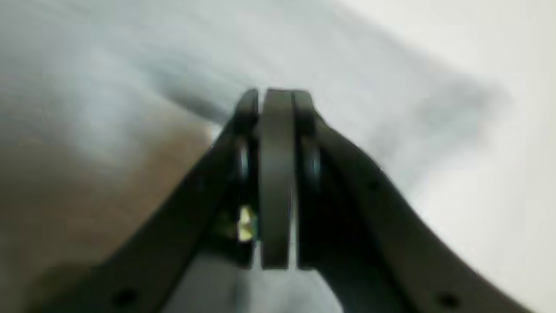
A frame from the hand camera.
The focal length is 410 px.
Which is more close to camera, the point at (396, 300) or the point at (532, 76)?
point at (396, 300)
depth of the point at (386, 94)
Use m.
0.206
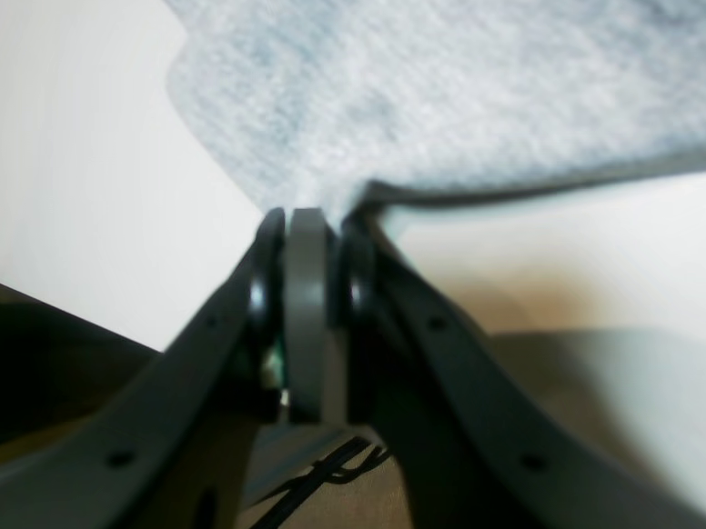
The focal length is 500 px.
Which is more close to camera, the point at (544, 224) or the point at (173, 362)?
point at (173, 362)
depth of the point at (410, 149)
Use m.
0.107
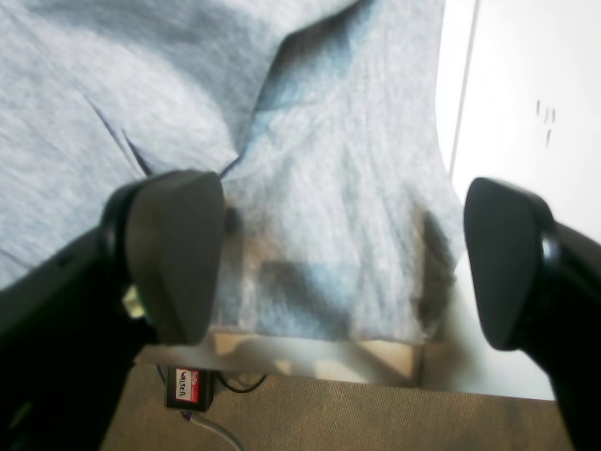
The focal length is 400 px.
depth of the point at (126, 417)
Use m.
1.011
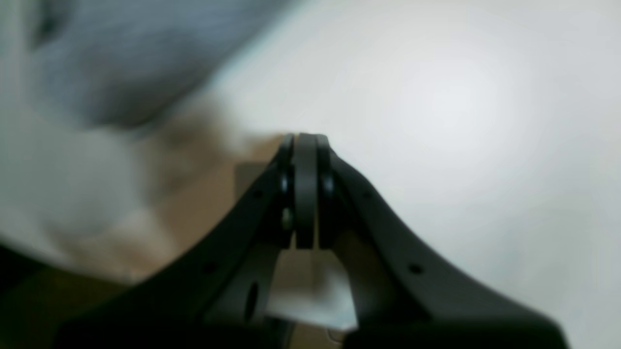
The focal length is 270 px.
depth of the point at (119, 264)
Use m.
0.138
